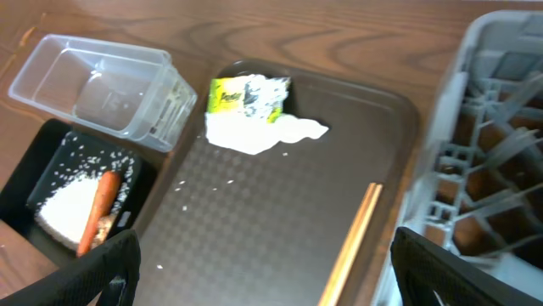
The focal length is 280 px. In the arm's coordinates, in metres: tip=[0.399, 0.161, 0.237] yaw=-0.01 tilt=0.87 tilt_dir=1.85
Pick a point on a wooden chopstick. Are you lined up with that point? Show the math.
Wooden chopstick: pixel (359, 226)
Where the gripper would land, going straight down: (339, 261)
Error right in the image ≈ 0.025 m
Error up in the image ≈ 0.036 m
Image right, in the arm's axes = (cos(yaw), sin(yaw)) = (cos(-0.01), sin(-0.01)) = (1.000, -0.010)
Image up, in the arm's axes = (-sin(yaw), cos(yaw)) = (0.010, 1.000)
Move = error right · image right + error up · image up = 0.025 · (1.000, -0.010) + 0.036 · (0.010, 1.000) = (0.025, 0.036) m
Goal = tip + move = (0.399, 0.161) + (0.025, 0.036) = (0.424, 0.197) m
Distance to move = √(0.025² + 0.036²) = 0.044 m
Lined up (within 0.02 m)? 0.044 ≥ 0.02, so no
